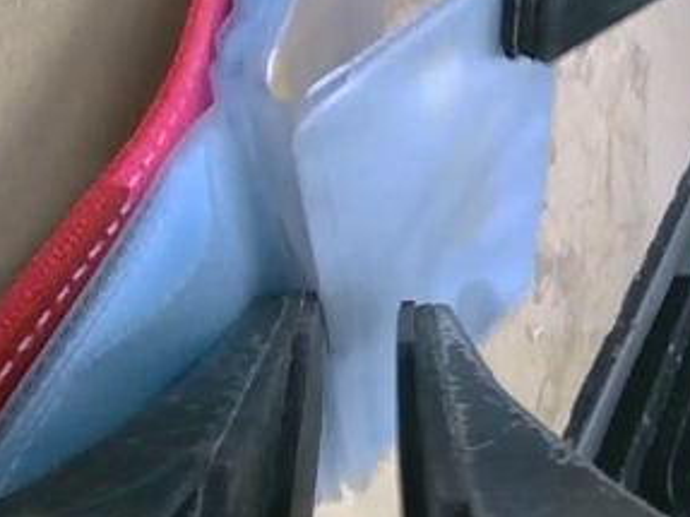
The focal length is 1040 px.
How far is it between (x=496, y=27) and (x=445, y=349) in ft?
0.17

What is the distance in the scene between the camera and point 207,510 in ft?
0.26

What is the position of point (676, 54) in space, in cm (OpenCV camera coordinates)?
(15.8, -9.7, 47.6)

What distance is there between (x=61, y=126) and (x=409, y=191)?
5.4 centimetres

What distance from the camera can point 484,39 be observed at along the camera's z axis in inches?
5.73

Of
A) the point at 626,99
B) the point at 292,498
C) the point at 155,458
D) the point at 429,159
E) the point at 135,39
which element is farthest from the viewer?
the point at 626,99

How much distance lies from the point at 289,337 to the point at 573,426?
0.23m

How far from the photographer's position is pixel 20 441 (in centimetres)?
10.7

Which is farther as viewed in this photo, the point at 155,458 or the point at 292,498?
the point at 292,498

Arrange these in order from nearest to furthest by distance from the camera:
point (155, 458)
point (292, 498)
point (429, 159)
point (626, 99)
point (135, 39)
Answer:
1. point (155, 458)
2. point (292, 498)
3. point (429, 159)
4. point (135, 39)
5. point (626, 99)

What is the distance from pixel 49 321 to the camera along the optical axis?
11.6cm

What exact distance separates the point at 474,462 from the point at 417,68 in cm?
6.7

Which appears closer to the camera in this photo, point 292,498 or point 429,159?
point 292,498

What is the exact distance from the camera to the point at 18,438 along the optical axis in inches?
4.20

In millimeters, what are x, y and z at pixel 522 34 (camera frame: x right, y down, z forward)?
(25, -31, 142)

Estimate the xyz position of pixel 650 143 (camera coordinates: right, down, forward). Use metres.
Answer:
(0.128, -0.048, 0.426)

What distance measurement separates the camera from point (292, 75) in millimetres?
137

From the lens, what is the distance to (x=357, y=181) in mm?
139

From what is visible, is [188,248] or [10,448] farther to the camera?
[188,248]

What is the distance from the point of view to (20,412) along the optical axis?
0.354 feet

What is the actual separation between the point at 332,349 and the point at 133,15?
0.220ft

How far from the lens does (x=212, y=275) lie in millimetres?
132

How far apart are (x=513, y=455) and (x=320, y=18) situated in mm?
82
